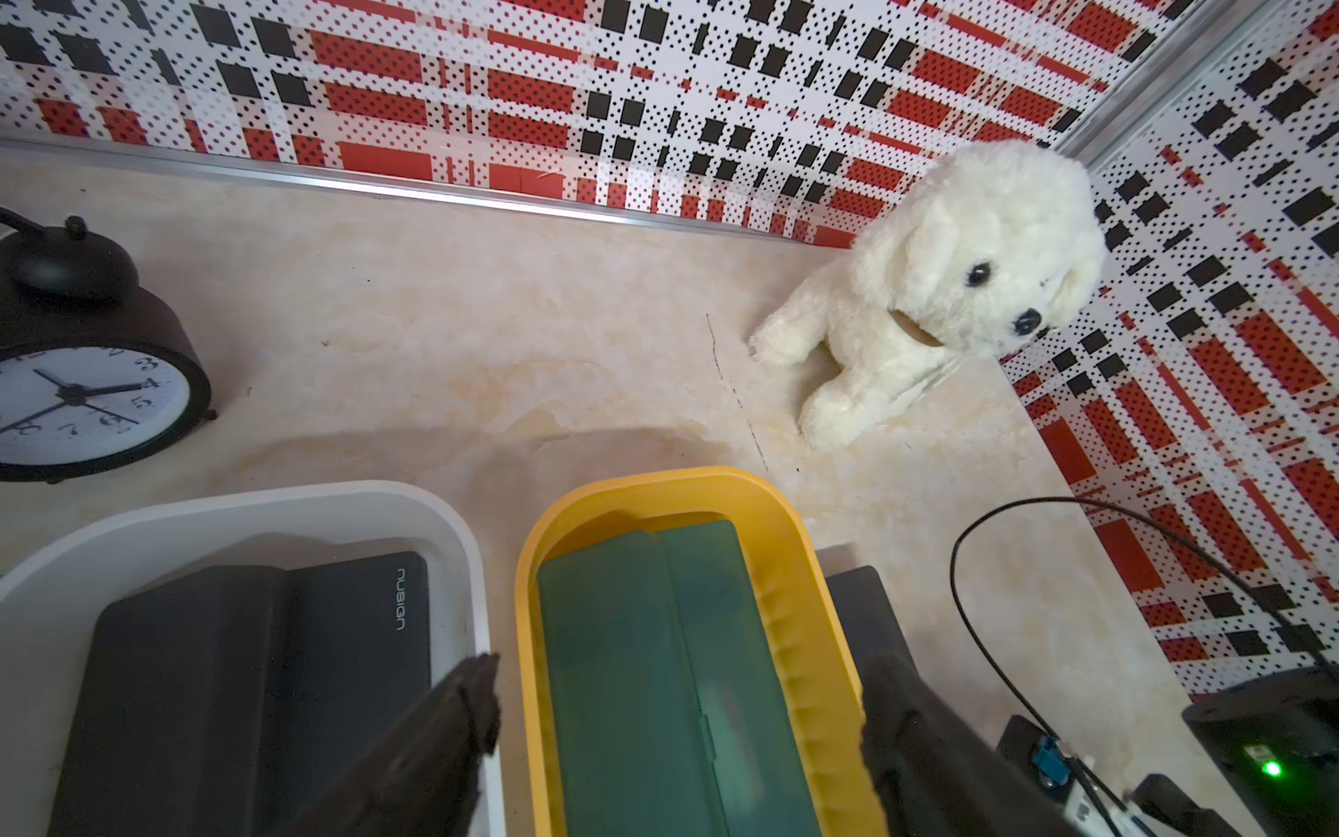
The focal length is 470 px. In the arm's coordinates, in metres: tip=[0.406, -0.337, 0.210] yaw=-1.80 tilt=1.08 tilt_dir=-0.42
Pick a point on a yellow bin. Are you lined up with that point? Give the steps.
Yellow bin: at (662, 501)
Spot straight below the gripper: (562, 714)
Error right in the image ≈ 0.042 m
Error up in the image ≈ 0.100 m
Image right, in the arm's axes = (cos(yaw), sin(yaw)) = (cos(-1.80), sin(-1.80)) = (-0.227, -0.974)
Image up, in the arm's axes = (-sin(yaw), cos(yaw)) = (0.974, -0.227)
Move = error right × image right + error up × image up = 0.042 × (-0.227, -0.974) + 0.100 × (0.974, -0.227) = (0.088, -0.064) m
Target = tip + move = (0.406, -0.337) + (0.088, -0.064) = (0.494, -0.401) m
Length of the move = √(0.088² + (-0.064)²) = 0.109 m
Lined up (within 0.02 m)? 0.109 ≥ 0.02, so no
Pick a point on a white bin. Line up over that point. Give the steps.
White bin: at (314, 524)
Spot straight below the gripper: (562, 714)
Error right in the image ≈ -0.125 m
Error up in the image ≈ 0.067 m
Image right, in the arm's axes = (cos(yaw), sin(yaw)) = (cos(-1.80), sin(-1.80)) = (-0.227, -0.974)
Image up, in the arm's axes = (-sin(yaw), cos(yaw)) = (0.974, -0.227)
Move = error right × image right + error up × image up = -0.125 × (-0.227, -0.974) + 0.067 × (0.974, -0.227) = (0.094, 0.107) m
Target = tip + move = (0.406, -0.337) + (0.094, 0.107) = (0.500, -0.230) m
Length of the move = √(0.094² + 0.107²) = 0.142 m
Lined up before the move (within 0.02 m)? 0.142 ≥ 0.02, so no
